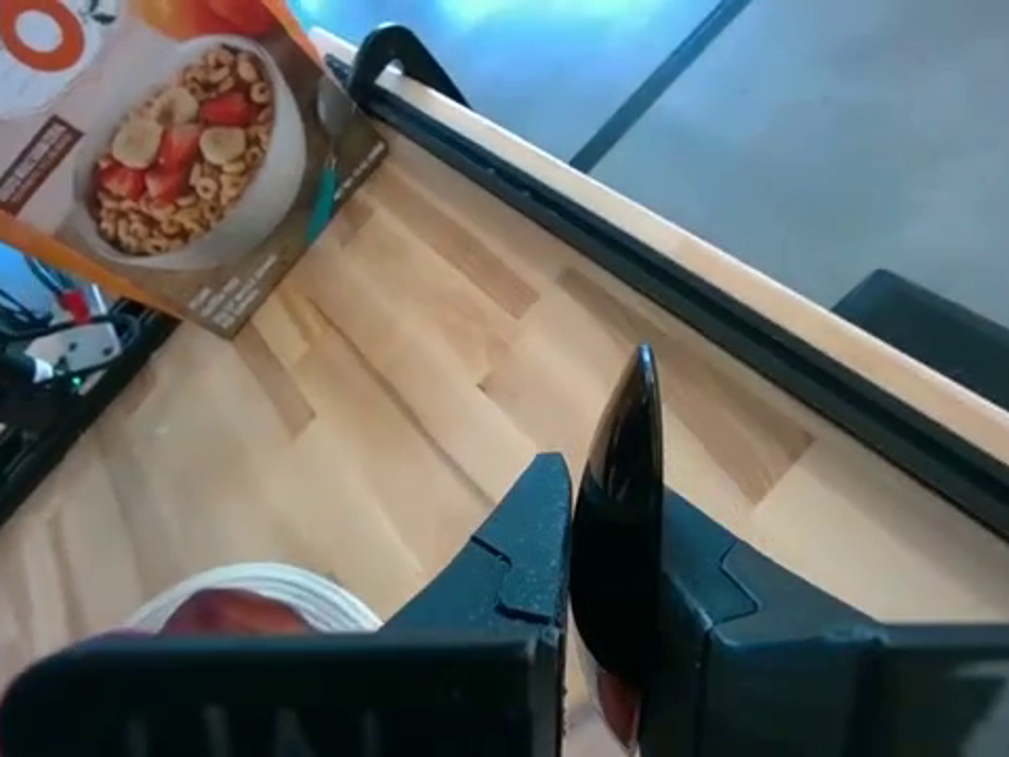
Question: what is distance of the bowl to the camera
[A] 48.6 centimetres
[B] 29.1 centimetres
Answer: [A]

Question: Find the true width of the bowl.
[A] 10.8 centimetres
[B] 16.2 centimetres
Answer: [B]

